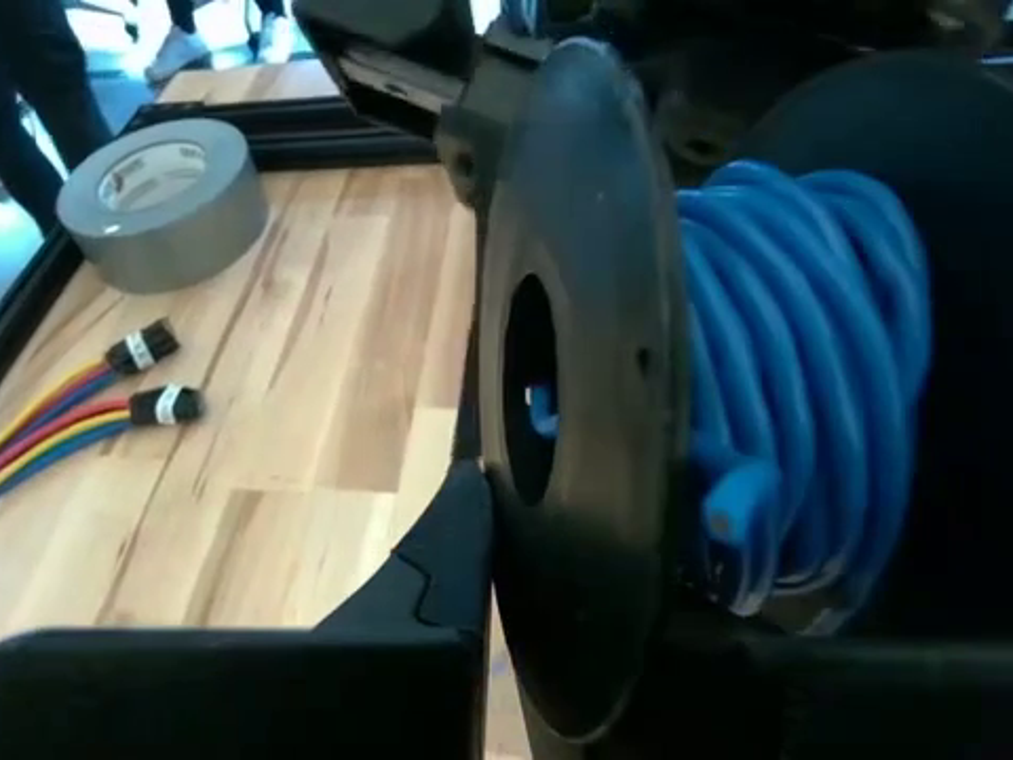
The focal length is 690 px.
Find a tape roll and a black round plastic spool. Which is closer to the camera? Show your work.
Tape roll: pixel (161, 203), depth ≈ 45.2 cm
Black round plastic spool: pixel (583, 288), depth ≈ 7.4 cm
Depths: 7.4 < 45.2
Closer to the camera: black round plastic spool
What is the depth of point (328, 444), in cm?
36.2
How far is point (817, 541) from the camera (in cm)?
8.0
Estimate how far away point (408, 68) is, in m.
0.151
